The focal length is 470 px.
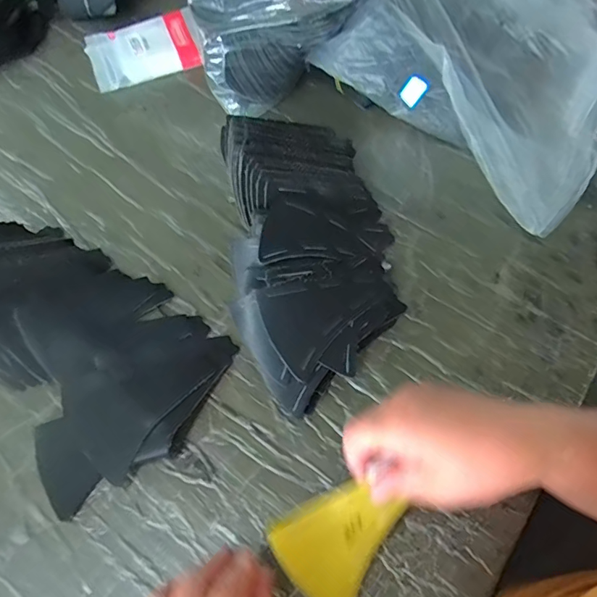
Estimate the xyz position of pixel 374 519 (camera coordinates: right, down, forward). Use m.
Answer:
(0.053, 0.155, 0.329)

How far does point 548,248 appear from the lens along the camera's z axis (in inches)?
19.14

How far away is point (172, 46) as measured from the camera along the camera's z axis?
0.639m

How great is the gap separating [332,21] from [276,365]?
0.411 meters

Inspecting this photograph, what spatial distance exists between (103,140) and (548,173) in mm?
506

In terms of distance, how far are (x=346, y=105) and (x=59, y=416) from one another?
47.3 centimetres

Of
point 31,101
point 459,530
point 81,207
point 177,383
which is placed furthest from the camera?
point 31,101

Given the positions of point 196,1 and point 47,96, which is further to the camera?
point 47,96

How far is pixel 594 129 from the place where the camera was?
0.491 m

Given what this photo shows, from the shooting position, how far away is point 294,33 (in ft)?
1.804

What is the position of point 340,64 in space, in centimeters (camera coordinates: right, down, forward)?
(4.9, -27.2, 54.9)

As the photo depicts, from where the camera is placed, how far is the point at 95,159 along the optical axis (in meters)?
0.564

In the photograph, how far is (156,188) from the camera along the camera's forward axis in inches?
21.22

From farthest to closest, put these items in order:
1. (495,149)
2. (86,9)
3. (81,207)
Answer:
(86,9), (81,207), (495,149)

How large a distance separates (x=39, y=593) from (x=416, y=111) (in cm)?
58.2

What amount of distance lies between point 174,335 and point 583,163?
17.68 inches

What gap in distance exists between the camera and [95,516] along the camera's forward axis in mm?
372

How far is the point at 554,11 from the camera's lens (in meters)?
0.502

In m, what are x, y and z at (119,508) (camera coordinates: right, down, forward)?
(-0.143, 0.167, 0.376)

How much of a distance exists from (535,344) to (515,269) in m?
0.081

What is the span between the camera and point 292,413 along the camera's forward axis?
15.92 inches

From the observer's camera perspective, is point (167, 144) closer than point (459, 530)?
No

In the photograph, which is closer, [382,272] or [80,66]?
[382,272]
